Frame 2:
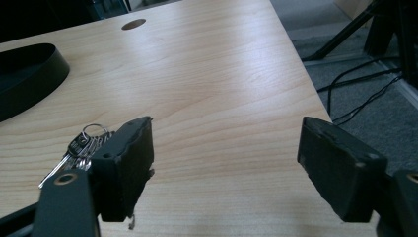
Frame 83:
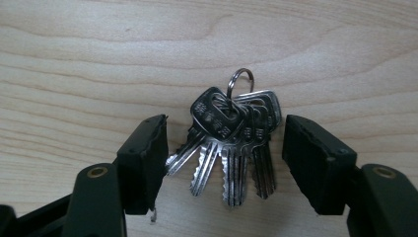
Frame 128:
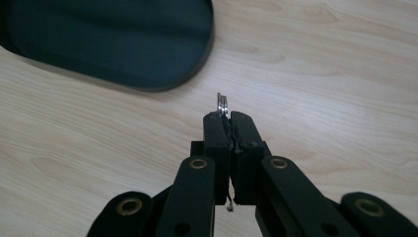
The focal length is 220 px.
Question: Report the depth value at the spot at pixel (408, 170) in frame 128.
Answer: Around 23.1 cm.

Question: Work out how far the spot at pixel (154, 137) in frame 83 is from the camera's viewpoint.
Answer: Around 7.6 cm.

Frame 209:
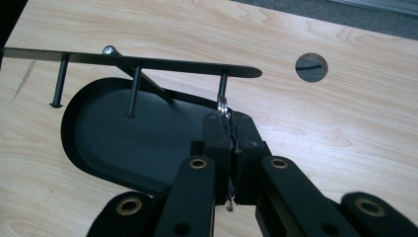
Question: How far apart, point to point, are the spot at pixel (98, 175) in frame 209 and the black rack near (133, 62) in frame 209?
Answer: Around 24.7 cm.

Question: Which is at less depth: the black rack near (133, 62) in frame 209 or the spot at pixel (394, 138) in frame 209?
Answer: The black rack near (133, 62) in frame 209.

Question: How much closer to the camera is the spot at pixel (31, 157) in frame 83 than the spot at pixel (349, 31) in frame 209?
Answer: 22.3 cm.

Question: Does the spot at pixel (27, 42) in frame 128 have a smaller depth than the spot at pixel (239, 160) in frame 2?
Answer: No.

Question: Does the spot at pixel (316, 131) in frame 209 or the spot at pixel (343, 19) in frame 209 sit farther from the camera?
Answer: The spot at pixel (343, 19) in frame 209.

